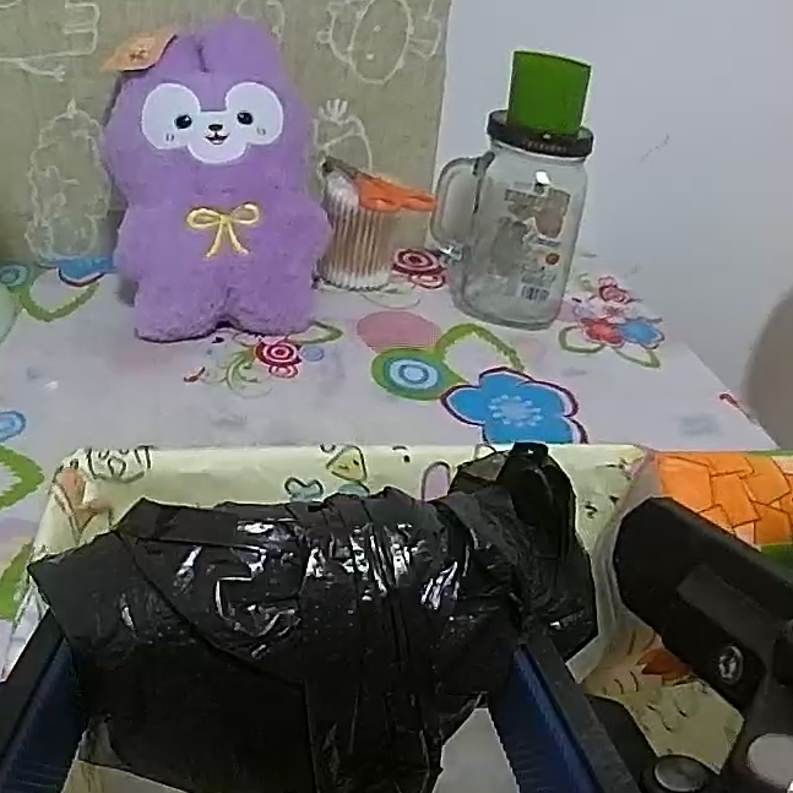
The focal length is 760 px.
### Suppose a fan blew on the purple plush from the side that faces the centre of the picture. Which way would it get pushed, left or right?
left

### Within the frame, could more equal-width items be lined up side by side to the right of the purple plush than to its left?
yes

